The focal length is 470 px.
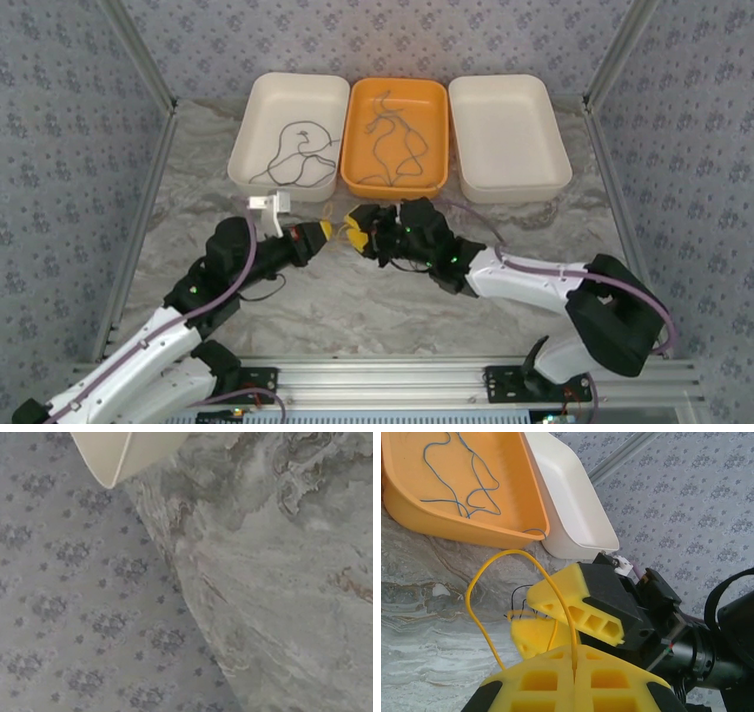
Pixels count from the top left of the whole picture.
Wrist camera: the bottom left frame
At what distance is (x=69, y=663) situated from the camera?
0.617 meters

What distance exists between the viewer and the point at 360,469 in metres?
0.252

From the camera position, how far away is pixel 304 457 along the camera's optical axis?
0.286m

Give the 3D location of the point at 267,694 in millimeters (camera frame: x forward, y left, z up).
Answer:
(491, -84, -129)

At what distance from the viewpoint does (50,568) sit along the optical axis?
647mm

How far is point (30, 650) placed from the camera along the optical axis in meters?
0.610

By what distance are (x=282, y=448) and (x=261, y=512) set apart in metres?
0.062

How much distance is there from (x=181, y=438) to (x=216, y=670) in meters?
0.382

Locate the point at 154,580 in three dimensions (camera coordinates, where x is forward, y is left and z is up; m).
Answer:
(0.675, 0.047, -0.013)

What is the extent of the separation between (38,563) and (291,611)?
39.9 cm

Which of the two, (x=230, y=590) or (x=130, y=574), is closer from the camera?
(x=230, y=590)

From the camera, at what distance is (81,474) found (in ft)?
2.278

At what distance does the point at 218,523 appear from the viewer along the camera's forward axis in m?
0.420

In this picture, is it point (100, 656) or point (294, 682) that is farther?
point (100, 656)

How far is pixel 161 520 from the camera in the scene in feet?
1.816

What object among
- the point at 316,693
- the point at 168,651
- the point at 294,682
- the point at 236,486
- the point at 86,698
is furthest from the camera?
the point at 168,651

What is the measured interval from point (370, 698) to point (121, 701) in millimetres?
371

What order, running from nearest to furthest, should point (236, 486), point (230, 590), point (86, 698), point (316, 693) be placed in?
point (236, 486) < point (316, 693) < point (230, 590) < point (86, 698)

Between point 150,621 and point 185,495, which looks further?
point 150,621

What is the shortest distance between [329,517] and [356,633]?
0.078 m

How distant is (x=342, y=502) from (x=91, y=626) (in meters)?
0.438

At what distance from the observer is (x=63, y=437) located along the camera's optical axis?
70.4cm

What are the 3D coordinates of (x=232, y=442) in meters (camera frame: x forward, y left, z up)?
(0.346, -0.031, 0.091)
